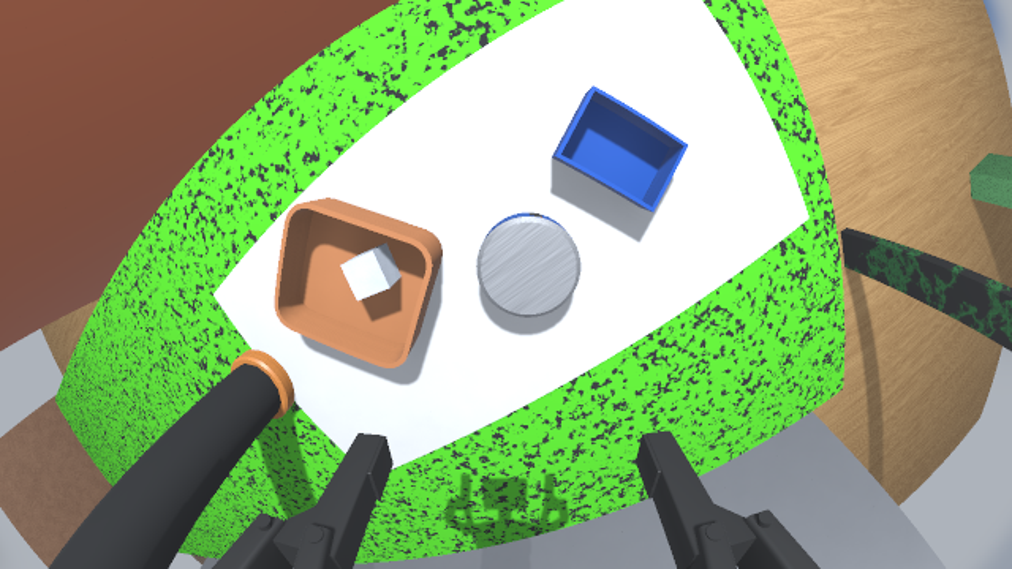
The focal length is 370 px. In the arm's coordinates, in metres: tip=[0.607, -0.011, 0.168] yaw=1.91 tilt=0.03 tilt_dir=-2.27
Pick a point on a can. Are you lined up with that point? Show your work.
Can: at (528, 264)
Spot straight below the gripper: (516, 272)
Offset right in the picture ≈ 0.011 m
Offset up in the picture ≈ 0.006 m
Picture right, in the arm's axes = (cos(yaw), sin(yaw)) = (cos(1.91), sin(1.91)) = (-0.333, 0.943)
Picture up, in the arm's axes = (-sin(yaw), cos(yaw)) = (-0.943, -0.333)
Move = offset right × picture right + offset up × picture up = 0.011 × (-0.333, 0.943) + 0.006 × (-0.943, -0.333) = (-0.009, 0.008) m
Target = tip + move = (0.607, -0.011) + (-0.009, 0.008) = (0.598, -0.003) m
Distance to move = √((-0.009)² + 0.008²) = 0.012 m
Lined up (within 0.02 m)? 0.012 < 0.02, so yes
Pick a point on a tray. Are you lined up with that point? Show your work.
Tray: at (620, 149)
Spot straight below the gripper: (516, 272)
Offset right in the picture ≈ 0.091 m
Offset up in the picture ≈ 0.101 m
Picture right, in the arm's axes = (cos(yaw), sin(yaw)) = (cos(1.91), sin(1.91)) = (-0.333, 0.943)
Picture up, in the arm's axes = (-sin(yaw), cos(yaw)) = (-0.943, -0.333)
Move = offset right × picture right + offset up × picture up = 0.091 × (-0.333, 0.943) + 0.101 × (-0.943, -0.333) = (-0.126, 0.052) m
Target = tip + move = (0.607, -0.011) + (-0.126, 0.052) = (0.481, 0.041) m
Distance to move = √((-0.126)² + 0.052²) = 0.136 m
Lined up (within 0.02 m)? 0.136 ≥ 0.02, so no
